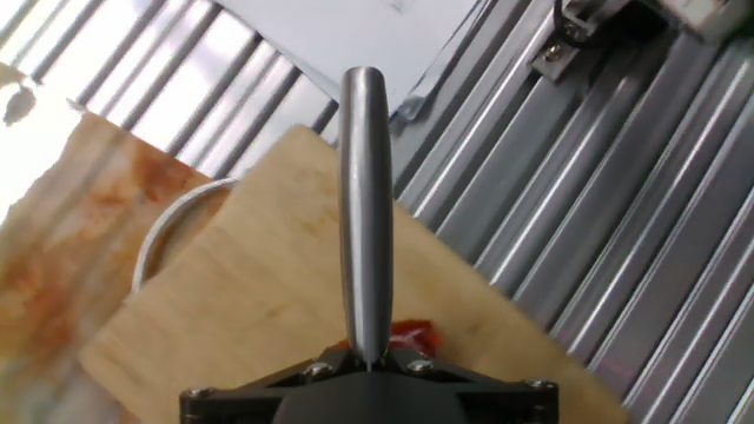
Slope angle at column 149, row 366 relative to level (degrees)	0
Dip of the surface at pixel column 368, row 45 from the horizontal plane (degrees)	2
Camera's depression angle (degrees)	86
